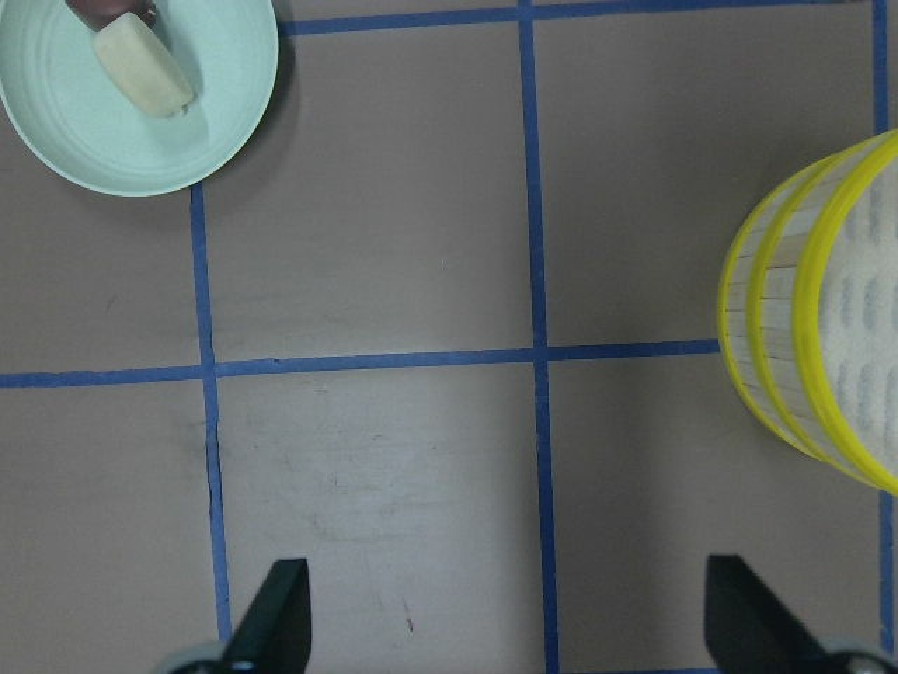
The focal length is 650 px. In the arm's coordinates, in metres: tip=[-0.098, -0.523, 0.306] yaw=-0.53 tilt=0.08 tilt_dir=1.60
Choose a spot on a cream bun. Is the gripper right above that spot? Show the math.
Cream bun: pixel (145, 72)
Where the gripper would land: (489, 403)
Error right in the picture ~ -0.222 m
Error up in the picture ~ 0.223 m
Picture right, in the arm's axes = (cos(yaw), sin(yaw)) = (cos(-0.53), sin(-0.53)) = (0.863, -0.506)
Picture up, in the arm's axes = (-sin(yaw), cos(yaw)) = (0.506, 0.863)
Move = error right * picture right + error up * picture up = -0.222 * (0.863, -0.506) + 0.223 * (0.506, 0.863) = (-0.079, 0.305) m
New position = tip + move = (-0.098, -0.523) + (-0.079, 0.305) = (-0.177, -0.218) m
Distance to move = sqrt((-0.079)**2 + 0.305**2) = 0.315 m
Lined up (within 0.02 m)? 0.315 >= 0.02, so no
